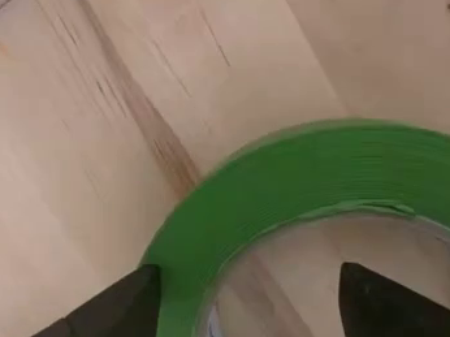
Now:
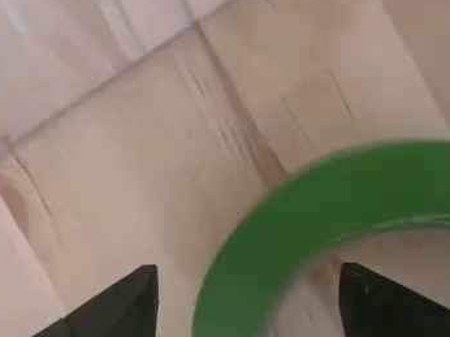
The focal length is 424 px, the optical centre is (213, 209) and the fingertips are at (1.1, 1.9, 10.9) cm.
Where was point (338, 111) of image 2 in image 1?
[214, 57]
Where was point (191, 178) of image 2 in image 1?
[72, 136]
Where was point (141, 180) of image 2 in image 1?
[20, 139]
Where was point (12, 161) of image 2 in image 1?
out of view
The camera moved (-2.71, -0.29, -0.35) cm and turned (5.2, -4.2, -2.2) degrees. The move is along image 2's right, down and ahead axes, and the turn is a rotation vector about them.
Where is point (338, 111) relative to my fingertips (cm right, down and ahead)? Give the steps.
Same point in image 1: (214, 57)
Lens distortion: small
Without the rotation = (214, 57) rotated by (-5.2, 4.2, 2.2) degrees = (250, 99)
Shift in x = 250 − 338 = -88 px
Pixels from centre = 250 − 213 = 37 px
Depth = (focal length × move right − pixels from centre × move ahead) ÷ shift = (424 × (-2.71) − 37 × (-0.35)) ÷ (-88) = (-1149.04 − (-12.95)) ÷ (-88) = -1136.09 ÷ (-88) = 12.9 cm
Right of the camera = (x − centre x) × depth ÷ focal length = (338 − 213) × 12.9 ÷ 424 = 3.8 cm
Down from the camera = (y − centre y) × depth ÷ focal length = (111 − 209) × 12.9 ÷ 424 = -3.0 cm
From the fingertips = (right, down, depth) − fingertips = (3.8, -3.0, 12.9) − (1.1, 1.9, 10.9) = (2.7, -4.9, 2.0) cm
Between the fingers? no
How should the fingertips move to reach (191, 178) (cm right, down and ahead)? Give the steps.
Same point in image 1: (72, 136)
Lens distortion: small
Without the rotation = (72, 136) rotated by (-5.2, 4.2, 2.2) degrees = (109, 172)
Shift in x = 109 − 191 = -82 px
Pixels from centre = 109 − 213 = -104 px
Depth = (focal length × move right − pixels from centre × move ahead) ÷ shift = (424 × (-2.71) − (-104) × (-0.35)) ÷ (-82) = (-1149.04 − 36.4) ÷ (-82) = -1185.44 ÷ (-82) = 14.5 cm
Right of the camera = (x − centre x) × depth ÷ focal length = (191 − 213) × 14.5 ÷ 424 = -0.8 cm
Down from the camera = (y − centre y) × depth ÷ focal length = (178 − 209) × 14.5 ÷ 424 = -1.1 cm
From the fingertips = (right, down, depth) − fingertips = (-0.8, -1.1, 14.5) − (1.1, 1.9, 10.9) = (-1.9, -3.0, 3.6) cm
Between the fingers? no
